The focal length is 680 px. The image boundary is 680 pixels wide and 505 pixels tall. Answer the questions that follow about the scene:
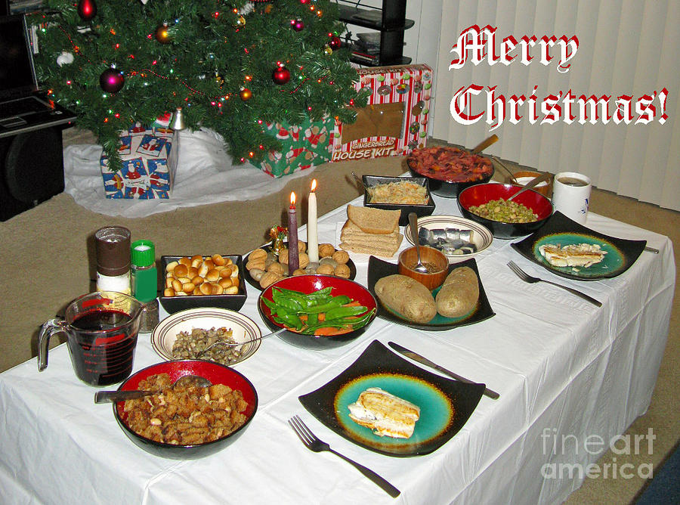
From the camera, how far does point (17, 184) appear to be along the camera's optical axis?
312 centimetres

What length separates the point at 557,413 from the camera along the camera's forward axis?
1.45m

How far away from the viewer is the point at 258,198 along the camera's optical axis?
134 inches

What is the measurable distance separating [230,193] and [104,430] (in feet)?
7.88

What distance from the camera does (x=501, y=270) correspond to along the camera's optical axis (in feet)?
5.42

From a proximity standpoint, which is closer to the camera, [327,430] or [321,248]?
[327,430]

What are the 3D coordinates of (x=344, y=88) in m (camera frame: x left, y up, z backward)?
(-0.02, 0.68, -2.82)

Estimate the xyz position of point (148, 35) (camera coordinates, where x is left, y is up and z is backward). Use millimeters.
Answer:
(719, 812, -2549)

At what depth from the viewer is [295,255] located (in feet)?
4.91

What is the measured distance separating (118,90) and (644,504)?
2.07 metres

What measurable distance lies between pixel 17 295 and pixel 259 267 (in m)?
1.48

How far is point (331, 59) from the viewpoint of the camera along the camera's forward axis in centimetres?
275

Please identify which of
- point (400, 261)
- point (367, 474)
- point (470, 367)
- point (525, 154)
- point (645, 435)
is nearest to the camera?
point (367, 474)

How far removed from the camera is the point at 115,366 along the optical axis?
116cm

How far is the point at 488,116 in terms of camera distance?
398cm

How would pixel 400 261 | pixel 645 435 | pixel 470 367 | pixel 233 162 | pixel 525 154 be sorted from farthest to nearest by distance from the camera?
pixel 525 154
pixel 233 162
pixel 645 435
pixel 400 261
pixel 470 367

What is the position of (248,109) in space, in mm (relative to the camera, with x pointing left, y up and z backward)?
(362, 566, -2699)

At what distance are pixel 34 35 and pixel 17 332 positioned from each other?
1.90 metres

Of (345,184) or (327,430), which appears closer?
(327,430)

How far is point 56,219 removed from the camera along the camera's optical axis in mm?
3139

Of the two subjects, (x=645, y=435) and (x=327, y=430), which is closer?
(x=327, y=430)

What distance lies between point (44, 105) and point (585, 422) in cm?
264

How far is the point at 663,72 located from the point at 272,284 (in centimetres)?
269
